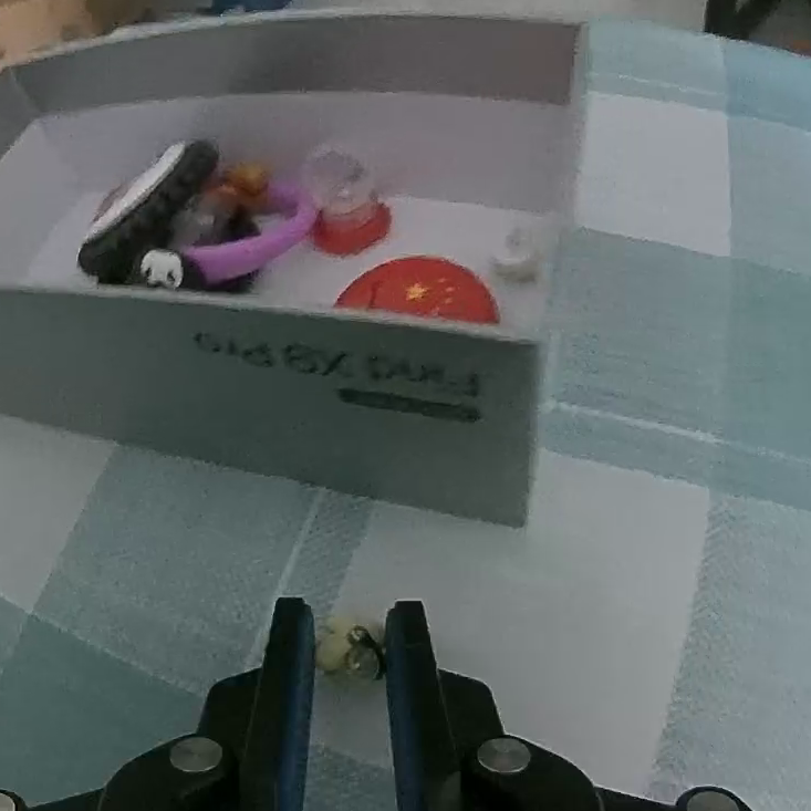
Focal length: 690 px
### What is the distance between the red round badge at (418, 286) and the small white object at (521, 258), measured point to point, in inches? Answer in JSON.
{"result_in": 1}

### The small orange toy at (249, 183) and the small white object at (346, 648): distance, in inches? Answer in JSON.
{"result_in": 5}

